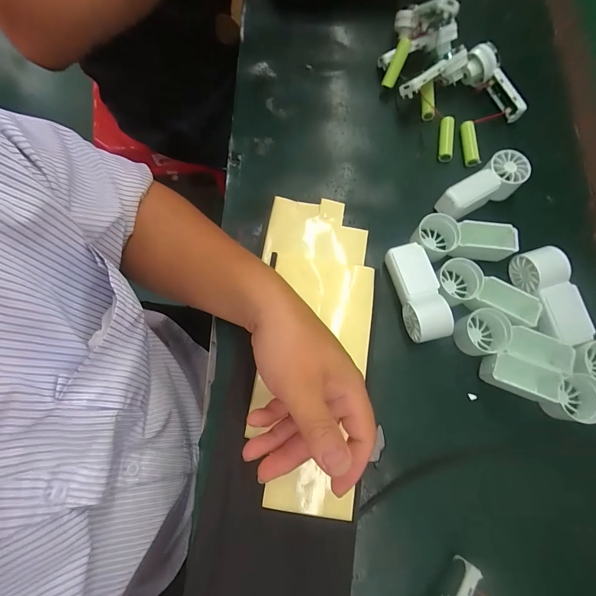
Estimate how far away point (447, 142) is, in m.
0.371
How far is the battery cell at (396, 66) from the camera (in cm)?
38.5
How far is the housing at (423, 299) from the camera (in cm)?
32.2
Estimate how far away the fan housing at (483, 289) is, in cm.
31.7
